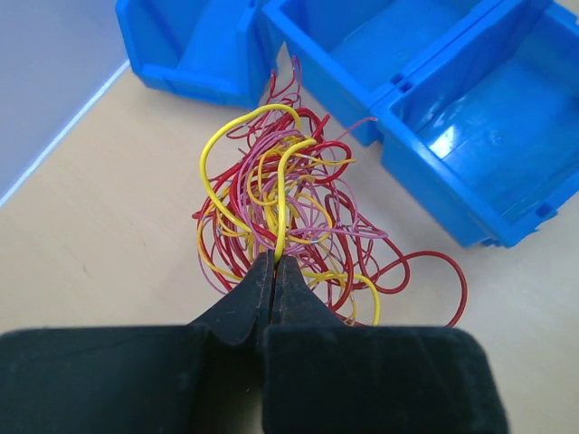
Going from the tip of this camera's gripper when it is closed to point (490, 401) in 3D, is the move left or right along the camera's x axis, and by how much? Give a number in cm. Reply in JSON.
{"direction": "right", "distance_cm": 2.3}

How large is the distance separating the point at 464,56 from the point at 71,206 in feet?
1.53

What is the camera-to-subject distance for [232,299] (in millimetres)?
95

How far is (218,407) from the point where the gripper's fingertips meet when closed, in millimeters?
101

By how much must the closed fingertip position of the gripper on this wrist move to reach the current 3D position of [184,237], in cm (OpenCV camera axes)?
(-11.9, 0.1, 25.9)

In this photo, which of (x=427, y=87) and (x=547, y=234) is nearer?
(x=427, y=87)

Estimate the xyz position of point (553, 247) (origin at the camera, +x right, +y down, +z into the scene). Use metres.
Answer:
(0.258, 0.025, 0.346)

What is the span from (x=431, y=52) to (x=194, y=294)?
1.083ft

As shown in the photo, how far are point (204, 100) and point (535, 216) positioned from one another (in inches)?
14.25

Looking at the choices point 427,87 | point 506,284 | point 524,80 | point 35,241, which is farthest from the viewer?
point 35,241

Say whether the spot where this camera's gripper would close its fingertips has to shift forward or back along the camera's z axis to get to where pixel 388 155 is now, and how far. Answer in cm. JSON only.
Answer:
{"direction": "forward", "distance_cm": 20.4}

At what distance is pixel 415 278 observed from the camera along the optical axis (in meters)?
0.36

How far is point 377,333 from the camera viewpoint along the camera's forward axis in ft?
0.11

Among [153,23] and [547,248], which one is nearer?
[547,248]

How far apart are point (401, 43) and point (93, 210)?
427 mm

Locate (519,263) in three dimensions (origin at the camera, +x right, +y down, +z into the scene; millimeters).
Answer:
(225, 41, 347)

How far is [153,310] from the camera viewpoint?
1.290 ft

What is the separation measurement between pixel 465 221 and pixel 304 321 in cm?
27.2

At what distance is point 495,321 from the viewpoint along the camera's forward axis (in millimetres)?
338

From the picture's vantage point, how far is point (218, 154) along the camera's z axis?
1.404 ft

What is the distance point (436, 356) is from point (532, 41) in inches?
18.41

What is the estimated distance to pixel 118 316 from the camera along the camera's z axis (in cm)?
39.8

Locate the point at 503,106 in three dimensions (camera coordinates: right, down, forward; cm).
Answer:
(23.3, -12.8, 38.6)

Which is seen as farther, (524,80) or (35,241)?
(35,241)

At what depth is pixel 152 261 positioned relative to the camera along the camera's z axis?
0.41 m

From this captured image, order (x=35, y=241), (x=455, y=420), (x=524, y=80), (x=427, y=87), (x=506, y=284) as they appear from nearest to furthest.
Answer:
(x=455, y=420)
(x=427, y=87)
(x=506, y=284)
(x=524, y=80)
(x=35, y=241)

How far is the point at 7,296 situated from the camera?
16.74 inches
